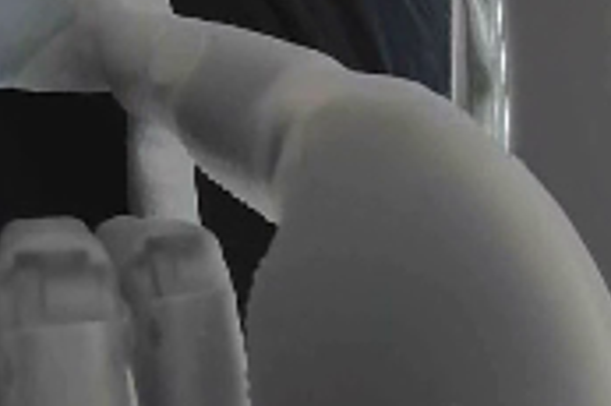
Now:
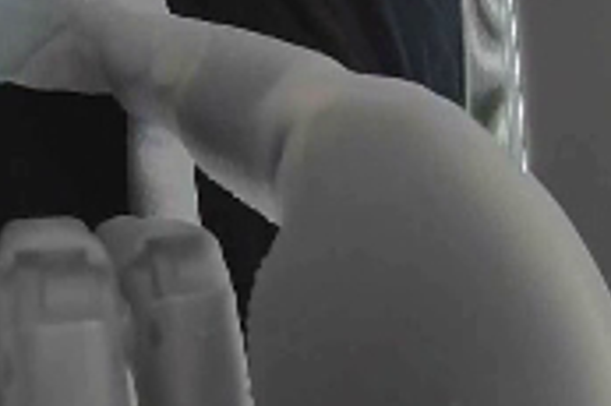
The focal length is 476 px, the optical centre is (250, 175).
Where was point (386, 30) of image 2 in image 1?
[374, 46]
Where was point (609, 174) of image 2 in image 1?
[594, 203]
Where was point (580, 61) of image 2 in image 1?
[569, 88]
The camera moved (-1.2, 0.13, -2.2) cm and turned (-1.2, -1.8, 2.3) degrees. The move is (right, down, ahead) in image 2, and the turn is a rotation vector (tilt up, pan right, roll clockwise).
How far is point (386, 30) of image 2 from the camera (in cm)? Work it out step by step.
Match in image 1: (374, 46)
Lens distortion: too large to triangulate
Depth ≈ 134.0 cm
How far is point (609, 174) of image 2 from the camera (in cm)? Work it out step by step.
Match in image 1: (594, 203)
Lens distortion: too large to triangulate
Depth ≈ 121.7 cm
